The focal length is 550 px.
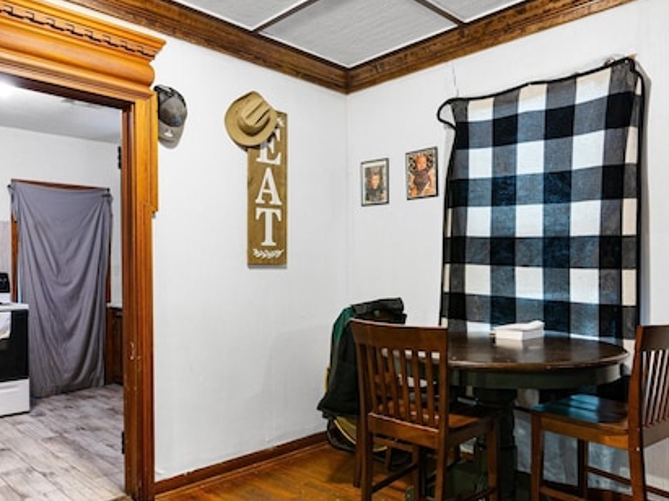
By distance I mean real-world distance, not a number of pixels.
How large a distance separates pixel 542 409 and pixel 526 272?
87 centimetres

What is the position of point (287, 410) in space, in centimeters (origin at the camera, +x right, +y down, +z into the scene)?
(-31, 103, 348)

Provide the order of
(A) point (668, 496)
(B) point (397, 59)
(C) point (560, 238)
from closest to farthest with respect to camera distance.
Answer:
(A) point (668, 496)
(C) point (560, 238)
(B) point (397, 59)

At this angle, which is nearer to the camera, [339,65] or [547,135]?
[547,135]

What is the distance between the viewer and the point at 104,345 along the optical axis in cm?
551

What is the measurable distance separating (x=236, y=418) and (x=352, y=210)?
163cm

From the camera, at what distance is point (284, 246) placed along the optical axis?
3.48 m

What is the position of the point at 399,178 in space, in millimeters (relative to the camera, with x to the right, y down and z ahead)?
(419, -468, 3616)

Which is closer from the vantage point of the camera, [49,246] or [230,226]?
[230,226]

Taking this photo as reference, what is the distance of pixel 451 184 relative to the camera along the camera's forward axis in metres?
3.25

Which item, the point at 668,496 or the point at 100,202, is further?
the point at 100,202

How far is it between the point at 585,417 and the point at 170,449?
201cm

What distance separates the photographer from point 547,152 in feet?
9.49

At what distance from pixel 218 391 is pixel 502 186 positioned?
1955 mm

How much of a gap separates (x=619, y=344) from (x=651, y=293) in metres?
0.28

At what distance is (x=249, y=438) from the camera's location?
325 centimetres

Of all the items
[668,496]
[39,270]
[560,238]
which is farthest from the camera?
[39,270]

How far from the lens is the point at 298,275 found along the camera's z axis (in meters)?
3.60

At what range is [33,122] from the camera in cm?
488

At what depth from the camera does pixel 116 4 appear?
268 cm

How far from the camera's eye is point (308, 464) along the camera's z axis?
129 inches

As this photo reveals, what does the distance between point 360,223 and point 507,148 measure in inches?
45.9

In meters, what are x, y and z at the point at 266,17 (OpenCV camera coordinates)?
(-0.38, -1.27, 3.03)
